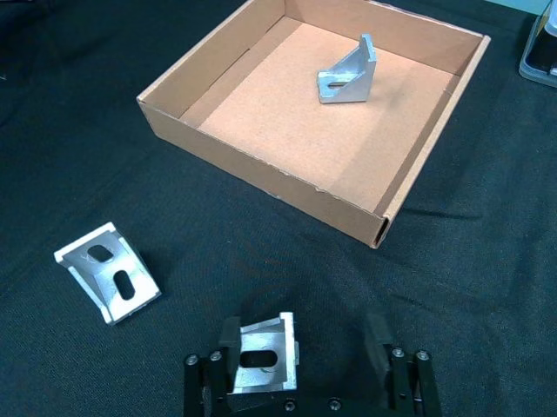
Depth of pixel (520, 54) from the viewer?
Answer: About 32.4 centimeters
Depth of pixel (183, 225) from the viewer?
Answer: About 24.3 centimeters
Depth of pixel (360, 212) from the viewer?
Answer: About 20.3 centimeters
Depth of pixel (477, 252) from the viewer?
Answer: About 22.7 centimeters
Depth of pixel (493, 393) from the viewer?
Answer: About 18.7 centimeters
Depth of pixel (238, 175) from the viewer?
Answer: About 25.8 centimeters
